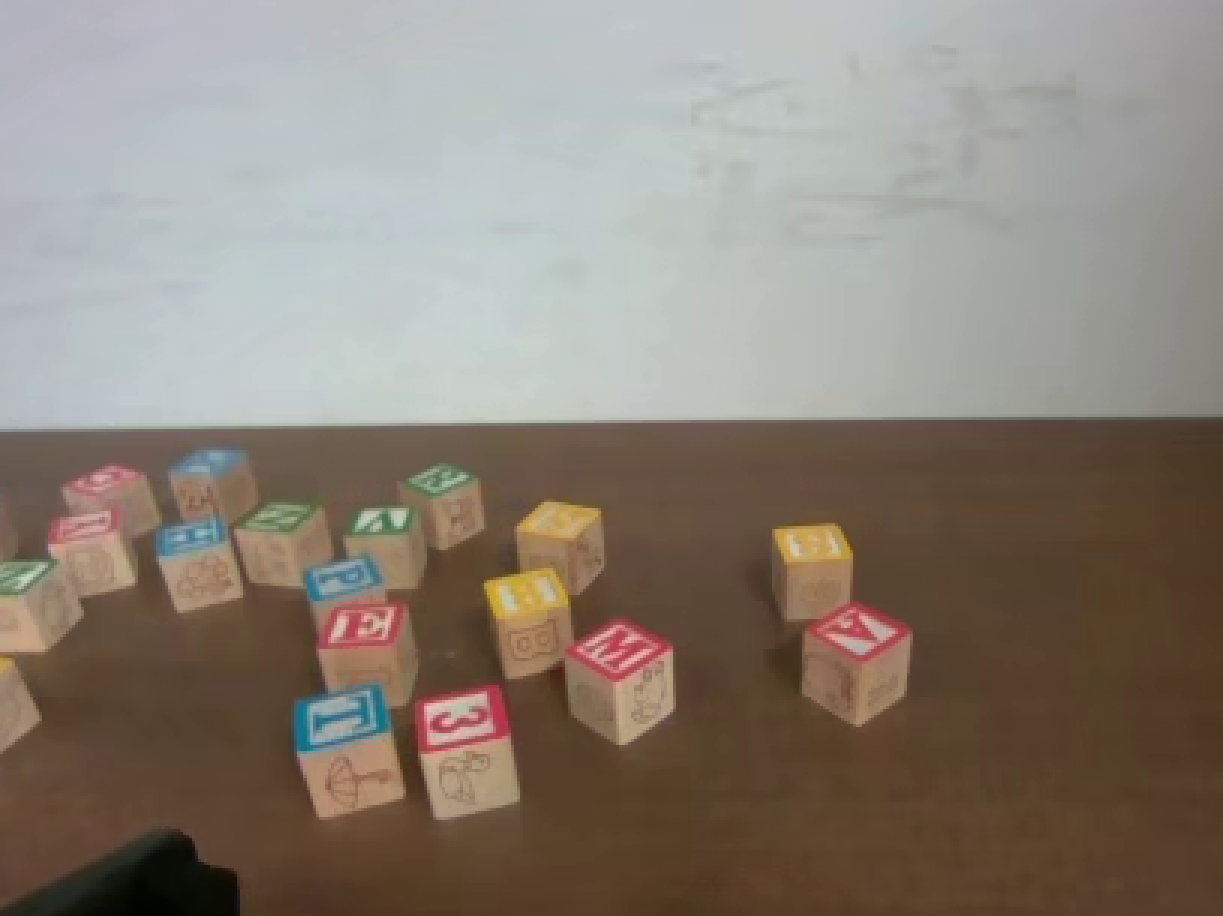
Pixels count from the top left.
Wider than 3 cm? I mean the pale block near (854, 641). Yes.
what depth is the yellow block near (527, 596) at Maybe 39.8 cm.
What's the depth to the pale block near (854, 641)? 36.5 cm.
